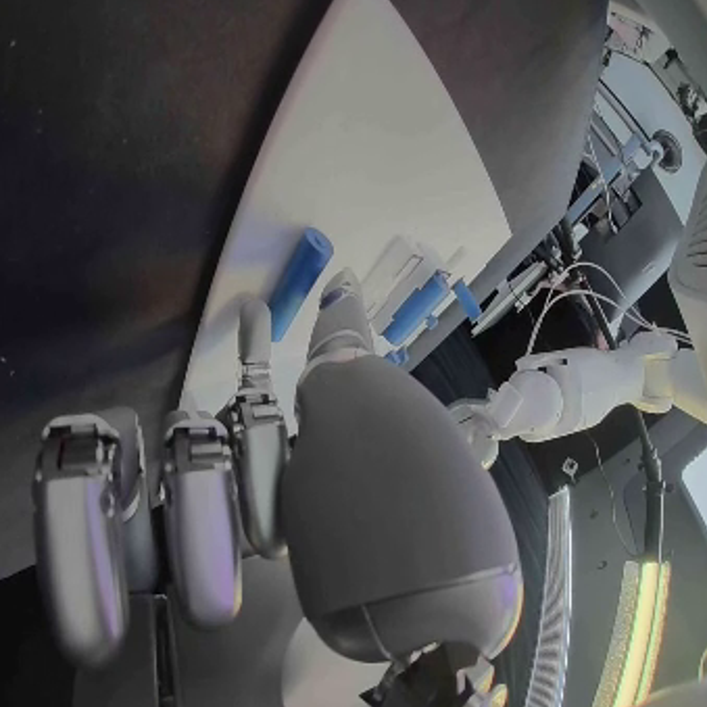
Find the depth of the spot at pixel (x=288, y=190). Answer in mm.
About 92 millimeters from the camera.
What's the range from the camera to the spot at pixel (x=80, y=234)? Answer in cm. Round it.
Looks like 5 centimeters.
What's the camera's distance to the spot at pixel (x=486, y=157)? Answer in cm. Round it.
It's roughly 17 centimeters from the lens.
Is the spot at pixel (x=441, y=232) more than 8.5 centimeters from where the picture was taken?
yep
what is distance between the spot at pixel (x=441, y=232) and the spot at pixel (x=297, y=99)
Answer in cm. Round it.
16 centimeters
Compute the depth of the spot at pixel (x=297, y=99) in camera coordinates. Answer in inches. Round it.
About 3 inches from the camera.
